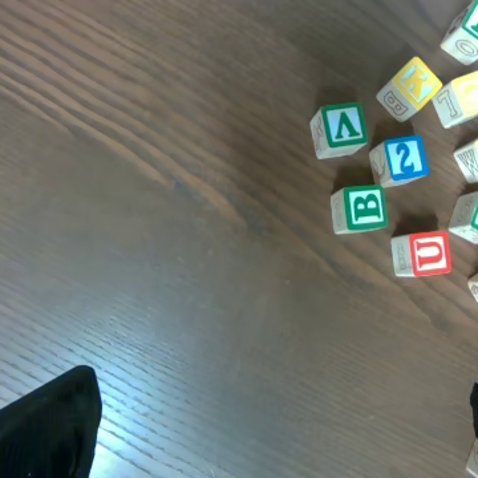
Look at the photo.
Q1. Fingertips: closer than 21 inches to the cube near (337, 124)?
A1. Yep.

